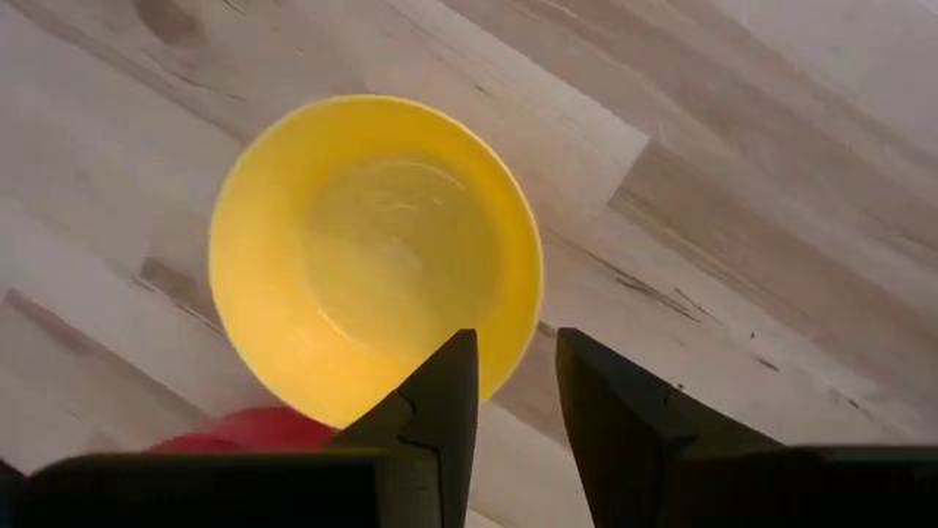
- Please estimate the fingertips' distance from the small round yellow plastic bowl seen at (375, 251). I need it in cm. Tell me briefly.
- Looks like 12.2 cm.
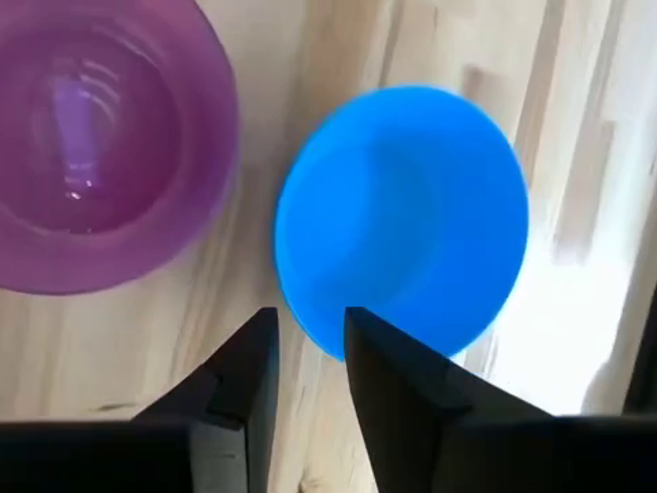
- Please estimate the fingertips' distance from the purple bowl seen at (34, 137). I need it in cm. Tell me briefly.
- Looks like 14.7 cm.
